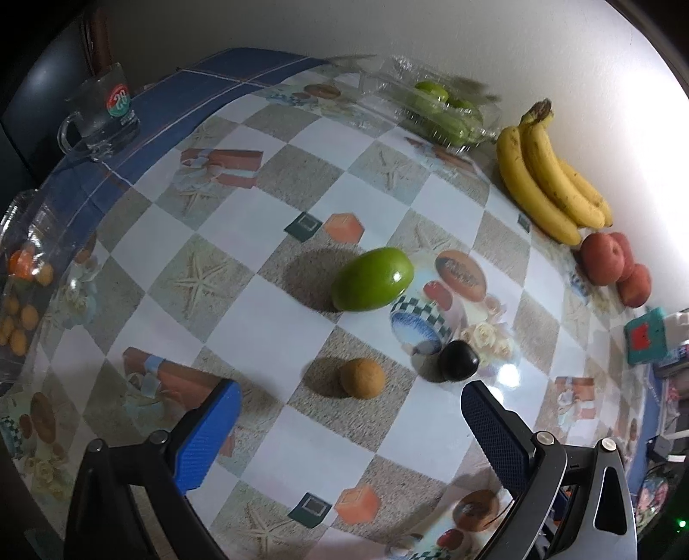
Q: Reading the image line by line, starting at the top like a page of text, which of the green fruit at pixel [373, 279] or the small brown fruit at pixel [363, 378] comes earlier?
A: the green fruit
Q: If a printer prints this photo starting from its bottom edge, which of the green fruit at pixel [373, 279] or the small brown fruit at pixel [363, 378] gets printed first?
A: the small brown fruit
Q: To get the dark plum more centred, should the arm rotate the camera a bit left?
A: no
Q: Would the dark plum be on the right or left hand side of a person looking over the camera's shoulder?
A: right
